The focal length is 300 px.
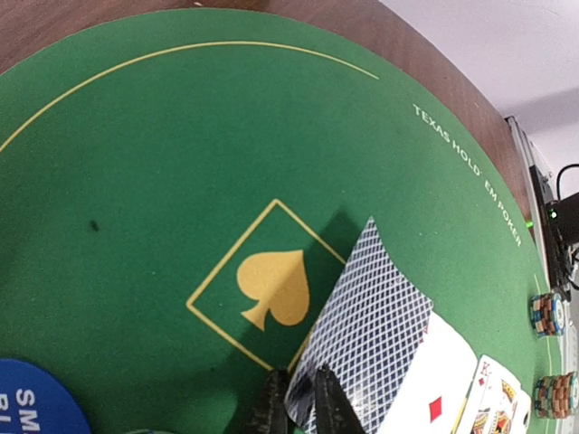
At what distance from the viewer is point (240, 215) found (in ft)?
0.367

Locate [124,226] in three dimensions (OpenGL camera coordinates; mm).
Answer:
(-57, 0, -90)

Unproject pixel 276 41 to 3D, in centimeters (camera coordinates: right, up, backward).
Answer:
(-1.3, 11.4, -16.3)

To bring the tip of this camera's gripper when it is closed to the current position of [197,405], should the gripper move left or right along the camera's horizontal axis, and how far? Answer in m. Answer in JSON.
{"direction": "left", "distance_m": 0.032}

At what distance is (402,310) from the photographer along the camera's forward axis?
11.0 centimetres

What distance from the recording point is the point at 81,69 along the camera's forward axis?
0.320 ft

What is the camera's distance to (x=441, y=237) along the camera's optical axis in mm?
169

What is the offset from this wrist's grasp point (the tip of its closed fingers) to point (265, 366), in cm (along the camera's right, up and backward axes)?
(-1.2, 0.5, -0.2)

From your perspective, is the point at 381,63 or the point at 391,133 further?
the point at 381,63

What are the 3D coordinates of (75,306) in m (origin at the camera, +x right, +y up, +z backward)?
(-0.068, -0.024, -0.073)

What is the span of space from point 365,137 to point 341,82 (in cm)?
4.3

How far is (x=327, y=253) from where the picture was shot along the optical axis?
125 mm

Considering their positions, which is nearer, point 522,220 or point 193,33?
point 193,33

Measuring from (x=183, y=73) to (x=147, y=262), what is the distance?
0.088m

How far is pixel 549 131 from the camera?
1.317 ft

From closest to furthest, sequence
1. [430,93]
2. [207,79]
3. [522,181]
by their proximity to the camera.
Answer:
1. [207,79]
2. [430,93]
3. [522,181]

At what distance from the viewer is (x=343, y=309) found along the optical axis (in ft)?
0.345

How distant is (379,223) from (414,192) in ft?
0.138

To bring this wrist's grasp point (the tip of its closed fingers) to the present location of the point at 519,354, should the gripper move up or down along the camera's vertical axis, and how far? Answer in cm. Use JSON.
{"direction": "down", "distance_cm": 4.7}

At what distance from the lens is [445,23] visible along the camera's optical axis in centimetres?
33.9

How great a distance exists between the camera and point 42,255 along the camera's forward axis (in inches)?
2.85

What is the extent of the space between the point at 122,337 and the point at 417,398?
0.399 feet

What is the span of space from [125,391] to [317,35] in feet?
0.749

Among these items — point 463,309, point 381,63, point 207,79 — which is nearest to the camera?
point 207,79

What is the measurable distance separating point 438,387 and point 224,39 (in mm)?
213

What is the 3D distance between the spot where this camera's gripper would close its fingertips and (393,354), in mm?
35

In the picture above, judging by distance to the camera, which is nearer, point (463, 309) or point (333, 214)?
point (333, 214)
